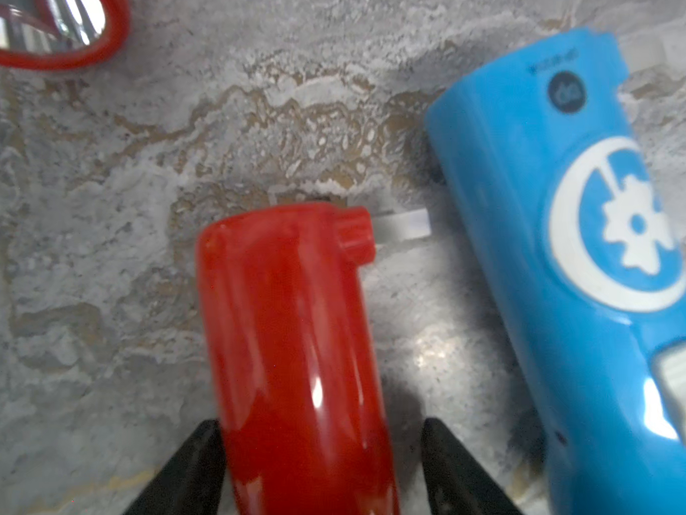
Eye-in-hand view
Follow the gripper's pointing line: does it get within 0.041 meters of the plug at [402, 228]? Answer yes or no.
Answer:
No.
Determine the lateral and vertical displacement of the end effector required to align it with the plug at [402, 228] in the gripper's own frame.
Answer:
0.02 meters to the right; 0.05 meters up.
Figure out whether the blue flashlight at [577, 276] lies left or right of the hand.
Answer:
Right.
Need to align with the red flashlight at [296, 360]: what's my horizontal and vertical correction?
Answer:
0.01 meters to the left; 0.04 meters up.
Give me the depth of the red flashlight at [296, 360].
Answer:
0.07 meters.
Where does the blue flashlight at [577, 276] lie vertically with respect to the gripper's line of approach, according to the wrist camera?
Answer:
0.05 meters up.
